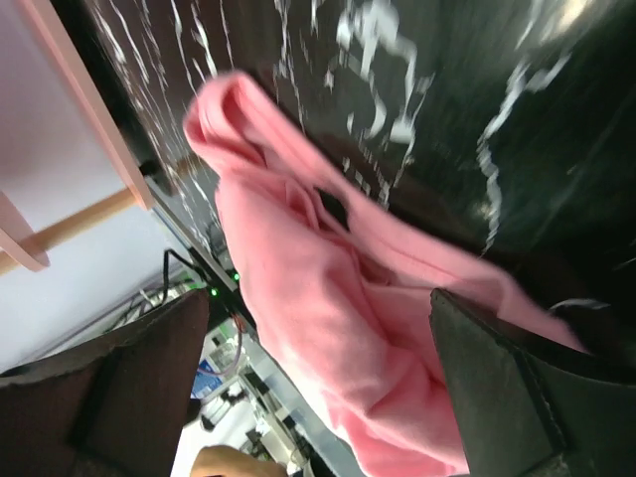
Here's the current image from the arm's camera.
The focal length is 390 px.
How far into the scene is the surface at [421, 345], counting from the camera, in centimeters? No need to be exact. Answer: about 16 centimeters
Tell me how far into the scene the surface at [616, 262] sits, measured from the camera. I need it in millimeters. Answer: about 89 millimeters
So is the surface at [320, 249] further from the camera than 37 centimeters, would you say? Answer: no
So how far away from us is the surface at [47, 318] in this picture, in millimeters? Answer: about 776 millimeters
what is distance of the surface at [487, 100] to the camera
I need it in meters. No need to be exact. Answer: about 0.09 meters
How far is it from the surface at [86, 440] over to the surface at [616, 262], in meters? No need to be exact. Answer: about 0.12 meters
